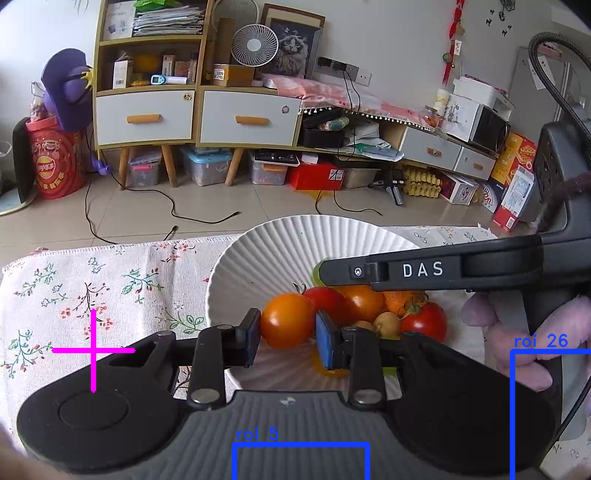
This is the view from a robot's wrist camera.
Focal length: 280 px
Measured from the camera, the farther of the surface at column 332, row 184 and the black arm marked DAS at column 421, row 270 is the surface at column 332, row 184.
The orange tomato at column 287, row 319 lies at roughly 146 mm from the camera.
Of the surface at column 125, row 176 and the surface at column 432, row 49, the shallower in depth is the surface at column 125, row 176.
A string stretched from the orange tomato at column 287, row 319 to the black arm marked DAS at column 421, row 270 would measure 75 mm.
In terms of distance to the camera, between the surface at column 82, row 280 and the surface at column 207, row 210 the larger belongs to the surface at column 207, row 210.
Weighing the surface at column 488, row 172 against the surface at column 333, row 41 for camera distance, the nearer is the surface at column 333, row 41.
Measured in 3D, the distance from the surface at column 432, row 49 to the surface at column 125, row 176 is 1670 mm.
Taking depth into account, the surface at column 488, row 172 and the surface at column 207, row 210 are 1741 mm apart.
